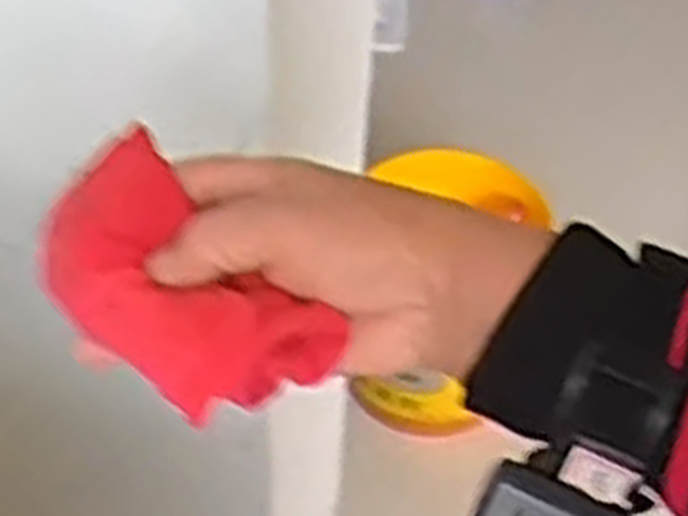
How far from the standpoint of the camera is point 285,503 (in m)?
1.536

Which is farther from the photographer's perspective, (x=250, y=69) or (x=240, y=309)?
(x=250, y=69)

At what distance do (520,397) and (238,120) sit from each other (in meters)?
0.358

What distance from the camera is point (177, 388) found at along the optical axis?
46.7 centimetres

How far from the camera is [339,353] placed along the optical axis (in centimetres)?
48.2

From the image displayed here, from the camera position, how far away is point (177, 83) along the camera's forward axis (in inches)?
30.19

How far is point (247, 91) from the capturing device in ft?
2.484

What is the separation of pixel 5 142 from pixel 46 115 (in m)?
0.041

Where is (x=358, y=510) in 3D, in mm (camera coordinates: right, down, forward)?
(16, 288, 1531)

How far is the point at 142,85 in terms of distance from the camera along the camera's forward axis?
30.59 inches

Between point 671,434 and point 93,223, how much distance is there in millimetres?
214

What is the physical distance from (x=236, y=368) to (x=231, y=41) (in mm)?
310

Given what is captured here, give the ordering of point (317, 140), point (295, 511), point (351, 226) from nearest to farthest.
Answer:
point (351, 226)
point (317, 140)
point (295, 511)

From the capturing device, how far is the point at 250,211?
0.464 metres

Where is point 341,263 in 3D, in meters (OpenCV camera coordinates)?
(-0.001, 0.002, 0.456)

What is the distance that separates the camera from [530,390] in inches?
18.22

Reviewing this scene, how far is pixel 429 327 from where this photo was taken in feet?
1.522

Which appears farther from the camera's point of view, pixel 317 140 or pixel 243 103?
pixel 317 140

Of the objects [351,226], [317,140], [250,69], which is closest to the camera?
[351,226]

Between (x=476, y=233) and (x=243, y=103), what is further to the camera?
(x=243, y=103)

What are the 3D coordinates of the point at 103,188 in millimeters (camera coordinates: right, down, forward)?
(-87, -25, 484)

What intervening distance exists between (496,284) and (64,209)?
164mm

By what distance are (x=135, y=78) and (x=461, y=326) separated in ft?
1.232
